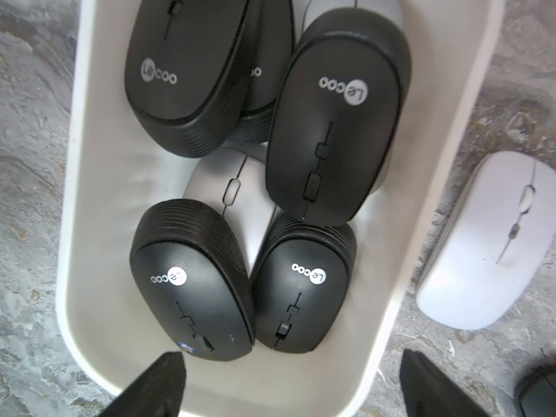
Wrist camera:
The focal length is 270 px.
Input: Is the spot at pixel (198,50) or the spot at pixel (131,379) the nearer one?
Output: The spot at pixel (198,50) is in front.
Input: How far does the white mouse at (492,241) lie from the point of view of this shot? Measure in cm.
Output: About 15.1 centimeters from the camera.
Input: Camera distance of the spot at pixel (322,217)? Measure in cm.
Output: Close to 14.7 centimeters.
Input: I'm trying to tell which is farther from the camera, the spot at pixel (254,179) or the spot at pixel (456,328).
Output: The spot at pixel (456,328).
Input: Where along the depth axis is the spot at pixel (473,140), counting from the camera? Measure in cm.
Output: Estimated at 16.8 centimeters.
